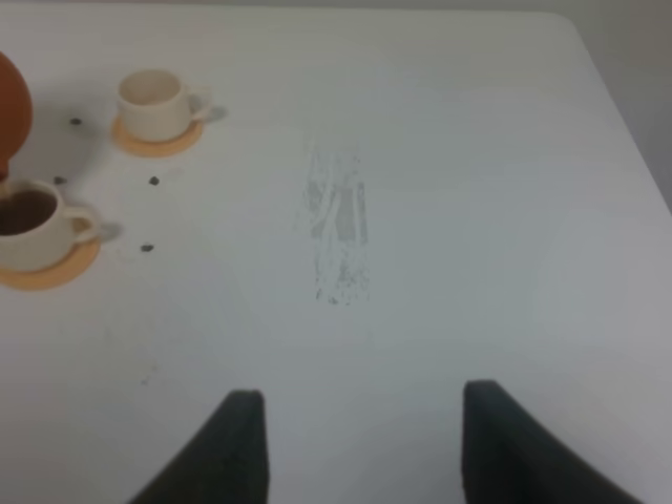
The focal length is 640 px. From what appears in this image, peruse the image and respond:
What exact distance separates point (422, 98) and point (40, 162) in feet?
1.09

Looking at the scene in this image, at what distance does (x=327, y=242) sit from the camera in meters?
0.47

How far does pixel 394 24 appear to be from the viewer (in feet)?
2.20

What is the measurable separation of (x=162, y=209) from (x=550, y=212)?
0.978 ft

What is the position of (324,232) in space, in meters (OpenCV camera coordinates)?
(-0.010, -0.015, 0.475)

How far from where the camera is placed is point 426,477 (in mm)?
357

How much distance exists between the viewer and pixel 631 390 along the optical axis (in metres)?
0.40

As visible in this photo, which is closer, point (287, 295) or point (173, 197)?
point (287, 295)

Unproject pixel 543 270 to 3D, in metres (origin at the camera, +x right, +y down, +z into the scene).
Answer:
(0.147, 0.012, 0.460)

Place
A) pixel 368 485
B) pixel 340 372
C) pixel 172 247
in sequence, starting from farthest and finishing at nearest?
pixel 172 247
pixel 340 372
pixel 368 485

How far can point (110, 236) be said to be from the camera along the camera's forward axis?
465 millimetres

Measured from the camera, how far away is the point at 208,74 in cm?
60.2

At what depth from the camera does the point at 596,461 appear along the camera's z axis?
368mm

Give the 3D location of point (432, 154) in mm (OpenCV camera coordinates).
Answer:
(79, -83, 539)

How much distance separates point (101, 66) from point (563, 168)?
0.42 meters

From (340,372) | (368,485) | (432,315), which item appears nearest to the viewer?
(368,485)

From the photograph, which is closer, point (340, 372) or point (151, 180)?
point (340, 372)

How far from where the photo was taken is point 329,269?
0.45 meters

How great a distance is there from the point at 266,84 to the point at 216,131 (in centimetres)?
7.9

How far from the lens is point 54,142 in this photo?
53.0cm

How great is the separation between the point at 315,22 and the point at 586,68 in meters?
0.28

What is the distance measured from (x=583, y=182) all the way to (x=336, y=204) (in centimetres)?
20.4
